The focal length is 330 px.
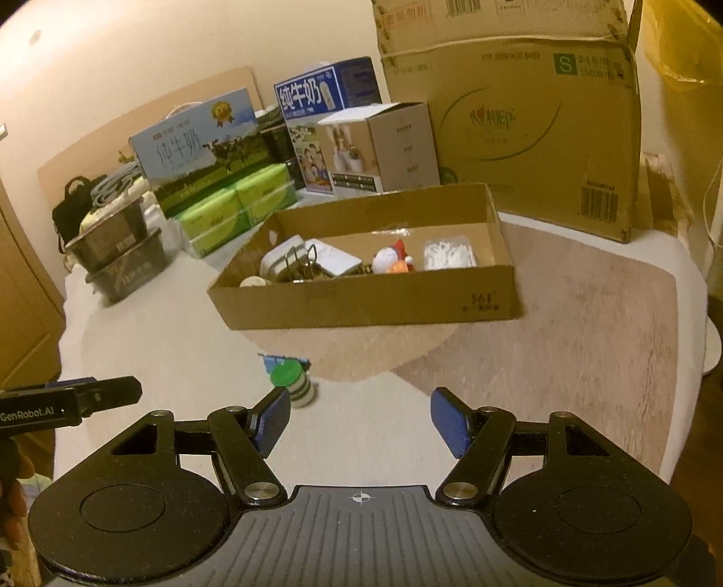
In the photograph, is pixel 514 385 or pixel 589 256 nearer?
pixel 514 385

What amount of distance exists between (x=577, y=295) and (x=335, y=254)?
1.031ft

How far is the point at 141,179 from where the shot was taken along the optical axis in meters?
1.038

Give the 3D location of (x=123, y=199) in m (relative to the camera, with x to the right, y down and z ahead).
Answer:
(-0.909, -0.434, 1.005)

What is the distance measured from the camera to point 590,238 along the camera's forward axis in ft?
1.280

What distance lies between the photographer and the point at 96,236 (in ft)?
1.698

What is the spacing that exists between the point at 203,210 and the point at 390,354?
0.495m

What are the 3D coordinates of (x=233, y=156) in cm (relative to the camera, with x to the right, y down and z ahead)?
(-27.8, -34.3, 64.6)

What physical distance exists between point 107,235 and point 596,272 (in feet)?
2.745

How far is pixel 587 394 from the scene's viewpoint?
232mm

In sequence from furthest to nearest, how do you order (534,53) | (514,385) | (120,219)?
(120,219) > (534,53) > (514,385)

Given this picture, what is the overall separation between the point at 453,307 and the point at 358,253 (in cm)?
20.5

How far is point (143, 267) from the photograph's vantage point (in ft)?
2.015

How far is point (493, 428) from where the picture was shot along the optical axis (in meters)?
0.081

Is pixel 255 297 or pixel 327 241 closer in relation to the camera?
pixel 255 297

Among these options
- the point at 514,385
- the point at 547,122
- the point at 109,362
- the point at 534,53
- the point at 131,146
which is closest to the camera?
the point at 514,385

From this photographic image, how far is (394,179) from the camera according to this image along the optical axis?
47.7cm

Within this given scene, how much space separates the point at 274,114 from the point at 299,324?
4.758 feet

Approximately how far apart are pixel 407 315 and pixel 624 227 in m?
0.334

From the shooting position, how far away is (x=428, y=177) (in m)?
0.522

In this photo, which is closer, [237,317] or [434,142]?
[237,317]

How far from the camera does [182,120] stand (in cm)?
53.7

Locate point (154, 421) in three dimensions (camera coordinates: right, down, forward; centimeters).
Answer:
(-5.6, 3.0, 7.6)
